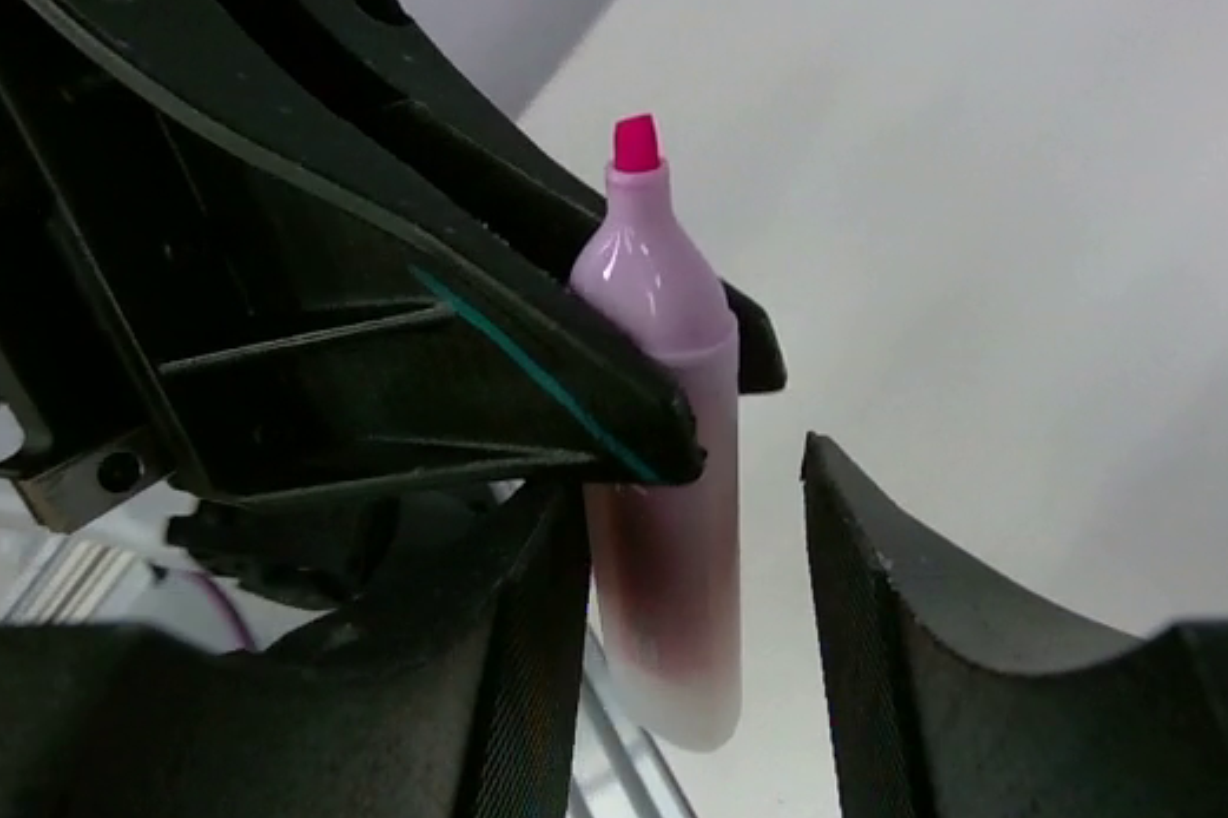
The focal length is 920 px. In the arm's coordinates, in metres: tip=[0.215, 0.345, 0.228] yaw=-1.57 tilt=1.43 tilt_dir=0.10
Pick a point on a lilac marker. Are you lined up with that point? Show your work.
Lilac marker: at (661, 541)
Spot straight below the gripper: (700, 460)
Error right in the image ≈ 0.007 m (as if seen from straight overhead; perspective puts the point's pixel left of the landing spot)
Error up in the image ≈ -0.020 m
Image right, in the arm's axes = (cos(yaw), sin(yaw)) = (cos(-1.57), sin(-1.57)) = (0.001, -1.000)
Image up, in the arm's axes = (-sin(yaw), cos(yaw)) = (1.000, 0.001)
Move = error right * image right + error up * image up = 0.007 * (0.001, -1.000) + (-0.020) * (1.000, 0.001) = (-0.020, -0.007) m
New position = tip + move = (0.215, 0.345) + (-0.020, -0.007) = (0.195, 0.338) m
Distance to move = sqrt((-0.020)^2 + (-0.007)^2) = 0.021 m
Lined up (within 0.02 m)? 0.021 >= 0.02, so no
